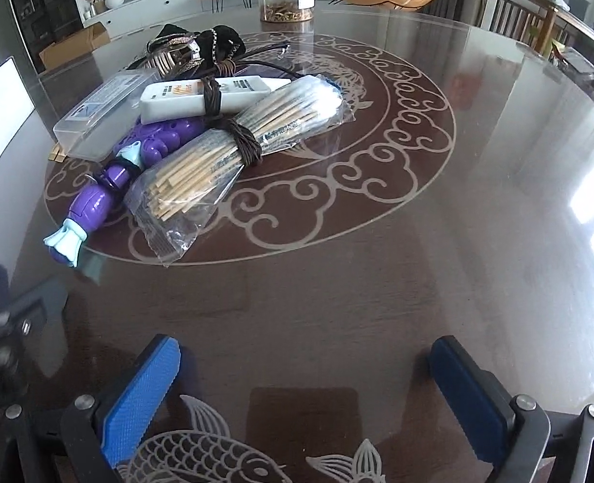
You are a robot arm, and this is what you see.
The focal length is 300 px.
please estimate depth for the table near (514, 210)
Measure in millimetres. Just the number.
152
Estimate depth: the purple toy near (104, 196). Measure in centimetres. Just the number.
14.2
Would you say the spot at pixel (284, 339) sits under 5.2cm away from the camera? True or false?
False.
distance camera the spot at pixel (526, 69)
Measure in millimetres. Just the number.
320
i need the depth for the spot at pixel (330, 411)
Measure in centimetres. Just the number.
10.0
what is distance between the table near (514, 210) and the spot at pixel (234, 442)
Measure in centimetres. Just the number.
19.8
